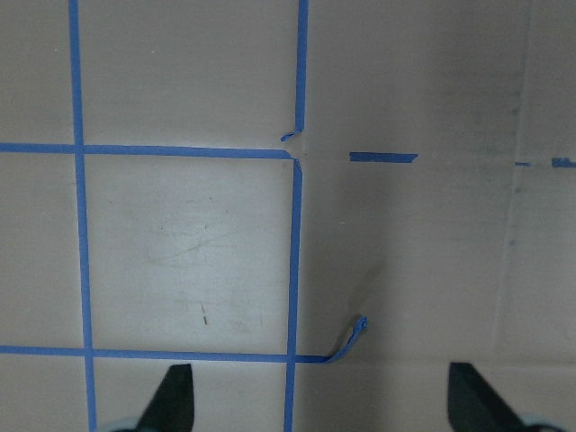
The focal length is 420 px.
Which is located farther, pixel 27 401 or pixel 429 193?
pixel 27 401

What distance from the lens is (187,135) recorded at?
0.457 m

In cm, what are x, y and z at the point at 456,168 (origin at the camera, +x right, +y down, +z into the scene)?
(18.3, -5.2, 46.1)

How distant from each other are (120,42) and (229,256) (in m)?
0.259

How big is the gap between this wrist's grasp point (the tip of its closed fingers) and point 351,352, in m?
0.355

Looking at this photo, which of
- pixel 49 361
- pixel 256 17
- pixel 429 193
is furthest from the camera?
pixel 49 361

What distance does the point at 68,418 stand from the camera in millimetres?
511

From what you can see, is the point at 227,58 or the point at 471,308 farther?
the point at 471,308

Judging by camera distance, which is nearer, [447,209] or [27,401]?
[447,209]

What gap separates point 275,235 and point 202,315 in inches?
5.11

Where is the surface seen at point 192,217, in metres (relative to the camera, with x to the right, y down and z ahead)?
(-0.113, 0.002, 0.471)

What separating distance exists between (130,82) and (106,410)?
0.392 meters

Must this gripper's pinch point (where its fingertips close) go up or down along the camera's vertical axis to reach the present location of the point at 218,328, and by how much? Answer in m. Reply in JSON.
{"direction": "down", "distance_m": 0.075}

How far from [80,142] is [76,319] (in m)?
0.206

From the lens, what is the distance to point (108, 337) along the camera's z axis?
494mm

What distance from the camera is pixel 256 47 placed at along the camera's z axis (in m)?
0.442

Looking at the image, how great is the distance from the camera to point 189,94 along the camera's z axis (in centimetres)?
45.0

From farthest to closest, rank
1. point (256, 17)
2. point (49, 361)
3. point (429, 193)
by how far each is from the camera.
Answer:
point (49, 361) > point (429, 193) > point (256, 17)

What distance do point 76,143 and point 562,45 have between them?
537mm

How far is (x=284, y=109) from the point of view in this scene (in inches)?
17.80

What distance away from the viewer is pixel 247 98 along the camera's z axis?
45.0cm

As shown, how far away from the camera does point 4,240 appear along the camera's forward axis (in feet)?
1.561

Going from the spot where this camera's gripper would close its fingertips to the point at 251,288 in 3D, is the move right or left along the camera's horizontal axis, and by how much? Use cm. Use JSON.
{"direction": "left", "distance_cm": 5.9}

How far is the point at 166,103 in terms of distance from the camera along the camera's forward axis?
0.452m

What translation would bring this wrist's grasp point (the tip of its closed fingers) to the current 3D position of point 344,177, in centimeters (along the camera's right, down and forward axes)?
(4.7, -10.1, 30.3)

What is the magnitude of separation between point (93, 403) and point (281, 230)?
0.316 metres

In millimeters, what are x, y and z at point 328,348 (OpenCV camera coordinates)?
(43, 158, 495)
